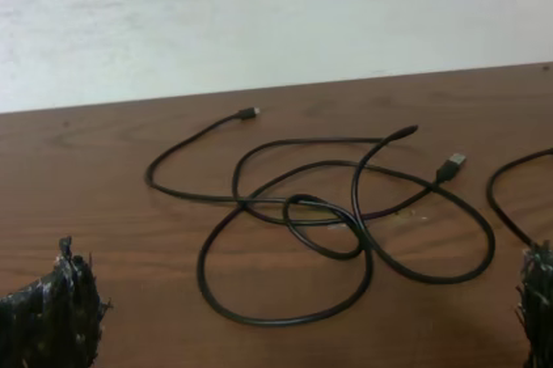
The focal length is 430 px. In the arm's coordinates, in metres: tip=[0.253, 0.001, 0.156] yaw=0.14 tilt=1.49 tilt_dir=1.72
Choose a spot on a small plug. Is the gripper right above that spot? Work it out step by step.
Small plug: at (447, 170)
Going straight down, the gripper lands: below the image
Offset right in the image: about 0.113 m
Offset up in the image: about 0.264 m
Image right, in the arm's axes = (cos(yaw), sin(yaw)) = (cos(0.14), sin(0.14)) = (0.990, 0.140)
Image up, in the arm's axes = (-sin(yaw), cos(yaw)) = (-0.140, 0.990)
Move = offset right * image right + offset up * image up = 0.113 * (0.990, 0.140) + 0.264 * (-0.140, 0.990) = (0.075, 0.277) m
New position = tip + move = (0.253, 0.001) + (0.075, 0.277) = (0.328, 0.278) m
Length of the move = sqrt(0.075^2 + 0.277^2) = 0.287 m
Lined up (within 0.02 m)? 0.287 >= 0.02, so no
